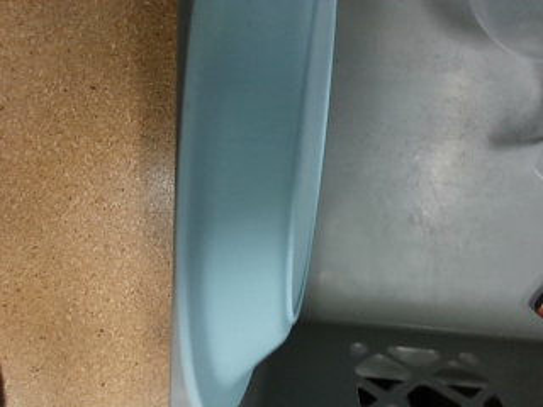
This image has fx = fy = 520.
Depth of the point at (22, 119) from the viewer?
11.4 in
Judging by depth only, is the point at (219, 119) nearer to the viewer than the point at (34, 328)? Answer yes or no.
Yes
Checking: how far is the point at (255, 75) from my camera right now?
3.6 in
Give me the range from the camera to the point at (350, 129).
9.5 in
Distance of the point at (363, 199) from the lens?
9.8 in
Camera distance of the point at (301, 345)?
9.6 in
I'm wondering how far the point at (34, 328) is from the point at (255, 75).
11.6 in
